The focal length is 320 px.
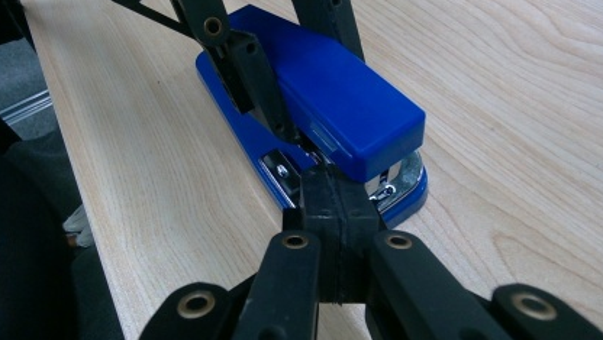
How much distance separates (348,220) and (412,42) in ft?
0.477

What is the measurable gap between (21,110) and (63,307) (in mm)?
1300

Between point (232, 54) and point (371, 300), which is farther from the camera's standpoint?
point (232, 54)

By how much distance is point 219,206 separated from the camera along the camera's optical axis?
0.450 feet

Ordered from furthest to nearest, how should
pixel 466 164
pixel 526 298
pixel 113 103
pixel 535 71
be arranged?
pixel 113 103
pixel 535 71
pixel 466 164
pixel 526 298

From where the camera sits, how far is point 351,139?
3.17 inches

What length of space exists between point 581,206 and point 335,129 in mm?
108

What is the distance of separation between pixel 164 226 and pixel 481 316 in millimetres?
122

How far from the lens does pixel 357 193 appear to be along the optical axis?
0.252 feet

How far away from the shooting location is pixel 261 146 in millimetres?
138

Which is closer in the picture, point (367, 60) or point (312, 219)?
point (312, 219)

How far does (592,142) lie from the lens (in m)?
0.134

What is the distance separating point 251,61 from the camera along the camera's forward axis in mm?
92

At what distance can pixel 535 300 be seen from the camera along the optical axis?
54 millimetres

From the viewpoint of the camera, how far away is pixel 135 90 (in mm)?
181

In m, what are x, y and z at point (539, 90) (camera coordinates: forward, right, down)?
(0.151, 0.115, -0.038)

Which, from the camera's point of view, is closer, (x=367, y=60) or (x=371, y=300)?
(x=371, y=300)

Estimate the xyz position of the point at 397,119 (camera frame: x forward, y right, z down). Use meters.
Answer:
(0.082, 0.025, -0.013)

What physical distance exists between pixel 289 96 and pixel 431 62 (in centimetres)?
10.8

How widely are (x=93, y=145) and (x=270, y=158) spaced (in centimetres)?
10.0

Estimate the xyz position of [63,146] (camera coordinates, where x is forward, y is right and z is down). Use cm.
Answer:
(26.5, -20.3, -2.0)

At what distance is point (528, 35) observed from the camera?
170 mm

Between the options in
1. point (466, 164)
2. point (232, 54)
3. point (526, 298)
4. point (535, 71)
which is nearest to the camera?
point (526, 298)
